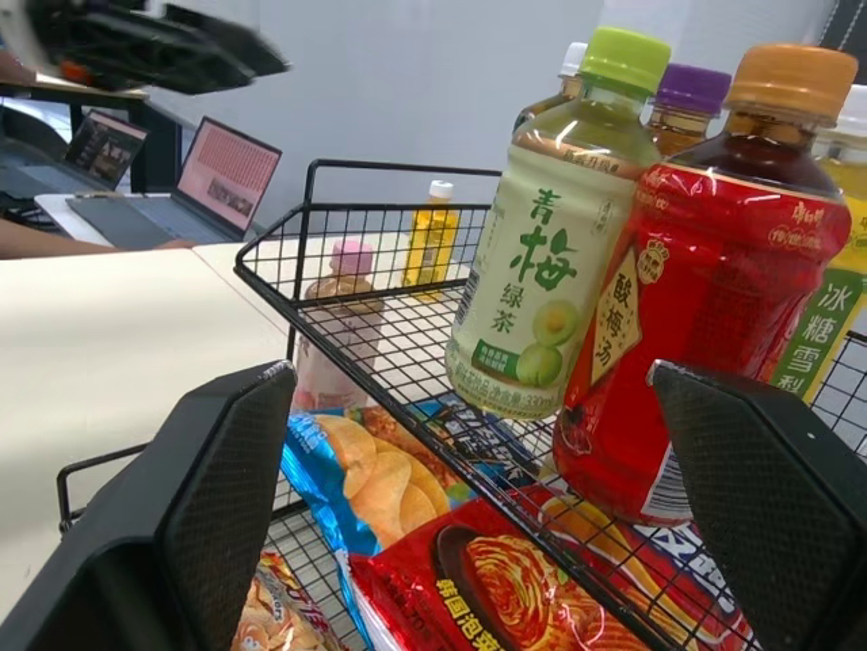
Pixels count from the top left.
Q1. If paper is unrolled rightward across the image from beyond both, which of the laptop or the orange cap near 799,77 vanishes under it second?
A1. the orange cap

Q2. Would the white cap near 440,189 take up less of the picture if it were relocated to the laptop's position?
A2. yes

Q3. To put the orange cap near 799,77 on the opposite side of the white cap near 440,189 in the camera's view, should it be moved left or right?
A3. left

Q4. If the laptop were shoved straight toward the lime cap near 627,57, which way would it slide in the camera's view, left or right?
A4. right

